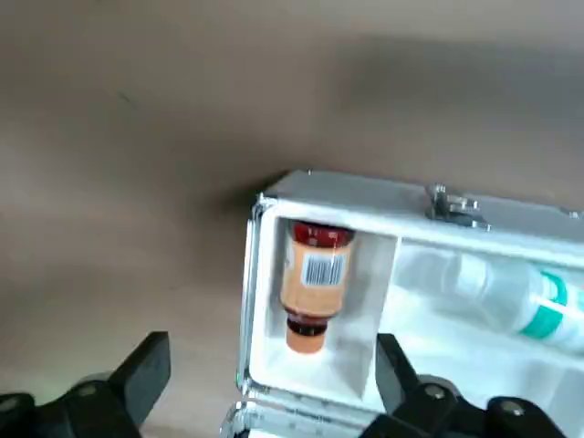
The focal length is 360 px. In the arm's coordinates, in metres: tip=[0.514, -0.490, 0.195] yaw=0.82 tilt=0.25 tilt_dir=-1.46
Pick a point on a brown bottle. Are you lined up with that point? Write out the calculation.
Brown bottle: at (310, 299)
Spot straight below the gripper: (301, 267)
Offset right in the image ≈ 0.006 m
Offset up in the image ≈ -0.023 m
Image right, in the arm's axes = (cos(yaw), sin(yaw)) = (cos(0.82), sin(0.82)) = (0.682, 0.731)
Image up, in the arm's axes = (-sin(yaw), cos(yaw)) = (-0.731, 0.682)
Move = offset right · image right + offset up · image up = 0.006 · (0.682, 0.731) + (-0.023) · (-0.731, 0.682) = (0.021, -0.011) m
Target = tip + move = (0.514, -0.490) + (0.021, -0.011) = (0.535, -0.501) m
Length of the move = √(0.021² + (-0.011)²) = 0.024 m
Lined up (within 0.02 m)? 0.024 ≥ 0.02, so no
